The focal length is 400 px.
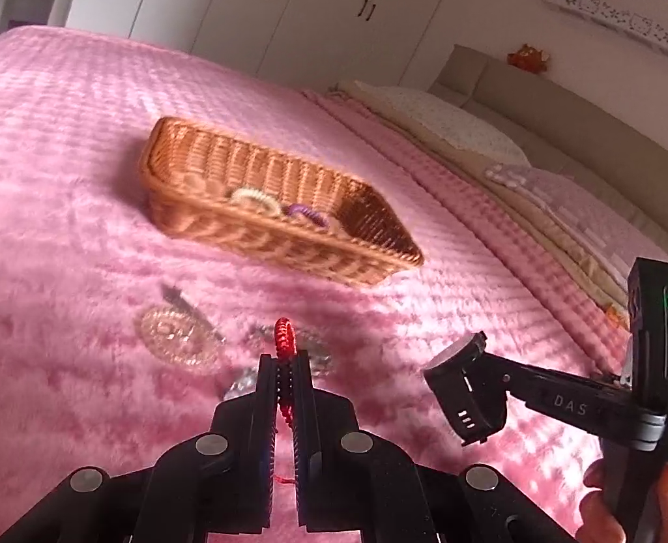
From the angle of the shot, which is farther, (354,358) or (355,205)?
(355,205)

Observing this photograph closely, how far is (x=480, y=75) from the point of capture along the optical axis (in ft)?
5.81

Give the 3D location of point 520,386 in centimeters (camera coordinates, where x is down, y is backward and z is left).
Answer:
(6.9, -21.9, -11.5)

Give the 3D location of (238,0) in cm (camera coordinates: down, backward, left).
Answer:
(-144.3, -174.0, 46.4)

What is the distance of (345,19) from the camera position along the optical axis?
6.790 feet

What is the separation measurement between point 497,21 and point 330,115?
4.774 feet

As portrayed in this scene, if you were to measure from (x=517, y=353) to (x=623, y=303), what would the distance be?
0.54 metres

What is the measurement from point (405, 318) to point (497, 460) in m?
0.18

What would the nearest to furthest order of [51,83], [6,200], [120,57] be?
[6,200] → [51,83] → [120,57]

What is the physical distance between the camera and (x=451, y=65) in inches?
74.79

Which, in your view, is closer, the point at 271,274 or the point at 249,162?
the point at 271,274

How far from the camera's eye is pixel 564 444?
36.0 centimetres

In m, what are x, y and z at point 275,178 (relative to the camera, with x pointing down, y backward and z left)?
(-0.114, -0.481, 0.070)

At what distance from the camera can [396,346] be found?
36.7cm

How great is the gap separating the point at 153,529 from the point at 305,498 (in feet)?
0.10

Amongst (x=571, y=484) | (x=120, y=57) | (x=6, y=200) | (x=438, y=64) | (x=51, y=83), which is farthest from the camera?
(x=438, y=64)

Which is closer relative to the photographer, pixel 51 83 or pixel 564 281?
pixel 51 83

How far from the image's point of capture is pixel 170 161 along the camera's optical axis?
41.9cm

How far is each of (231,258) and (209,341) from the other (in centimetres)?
11.0

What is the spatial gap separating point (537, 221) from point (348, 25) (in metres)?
1.81

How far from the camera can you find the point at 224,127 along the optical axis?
0.66 m

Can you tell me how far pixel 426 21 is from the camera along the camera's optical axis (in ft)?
7.50

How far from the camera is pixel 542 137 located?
5.003ft
